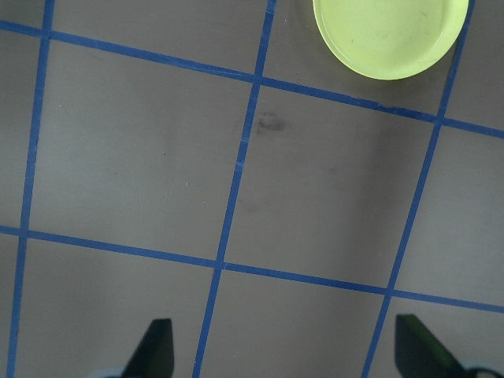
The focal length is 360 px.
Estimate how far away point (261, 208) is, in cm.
46.7
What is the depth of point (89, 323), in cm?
47.9
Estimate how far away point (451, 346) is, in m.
0.530
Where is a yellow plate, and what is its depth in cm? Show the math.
Pixel: (390, 35)
Endpoints: (323, 40), (456, 40)
Size in pixels = 456 - 323 = 133 px
True size ≈ 16.0 cm
Distance = focal length × true size / size in pixels = 360 × 16.0 / 133 = 43.3 cm
